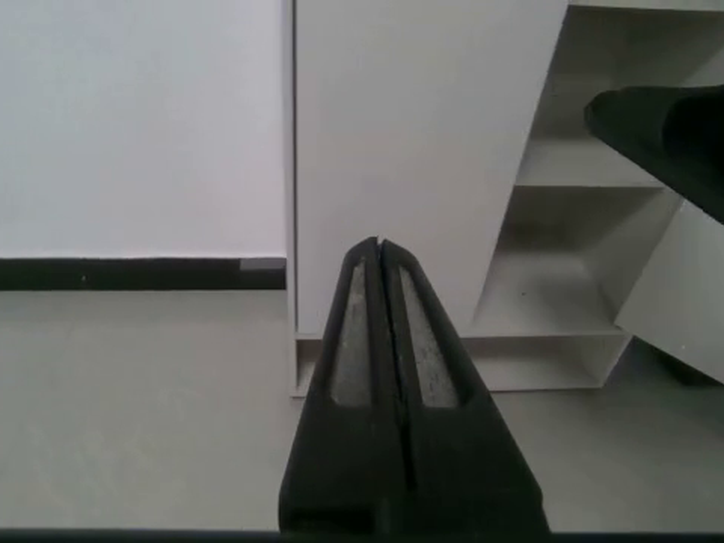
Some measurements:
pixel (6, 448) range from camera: 69.2 cm
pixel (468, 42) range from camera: 50.9 cm
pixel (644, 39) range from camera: 75.2 cm
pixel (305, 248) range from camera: 62.5 cm
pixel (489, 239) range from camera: 66.0 cm
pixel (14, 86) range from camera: 73.4 cm
